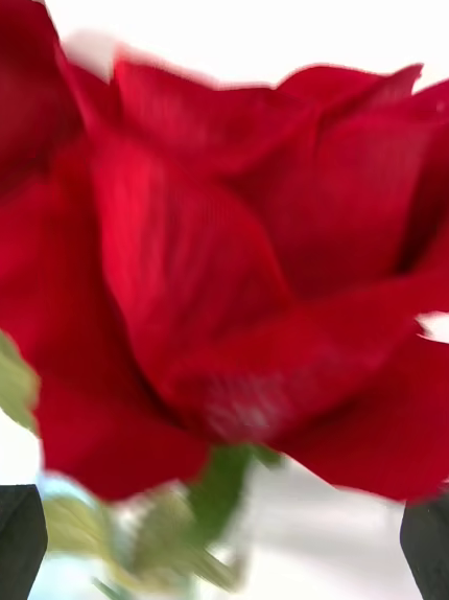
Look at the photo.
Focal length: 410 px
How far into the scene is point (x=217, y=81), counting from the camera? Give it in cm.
Roughly 11.0 cm from the viewpoint.

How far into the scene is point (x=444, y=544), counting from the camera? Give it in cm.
Roughly 8.3 cm from the viewpoint.

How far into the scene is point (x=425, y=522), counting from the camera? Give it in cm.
Roughly 8.9 cm from the viewpoint.

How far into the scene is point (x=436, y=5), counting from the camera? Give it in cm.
Roughly 8.6 cm from the viewpoint.

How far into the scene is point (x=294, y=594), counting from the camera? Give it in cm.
Roughly 13.5 cm from the viewpoint.

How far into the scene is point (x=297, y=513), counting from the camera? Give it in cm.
Roughly 12.8 cm from the viewpoint.

